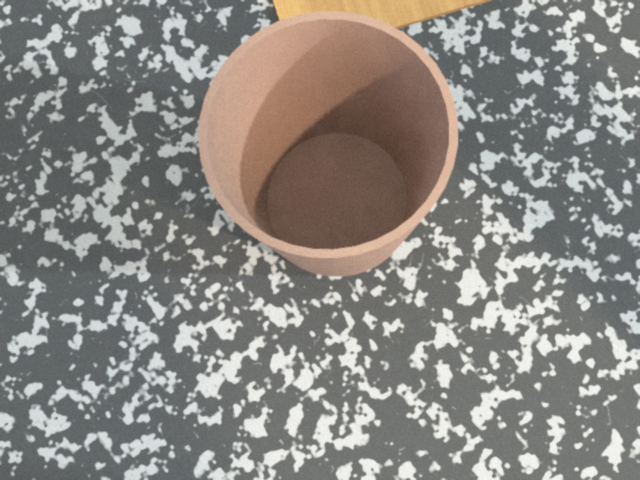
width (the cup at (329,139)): 3in.
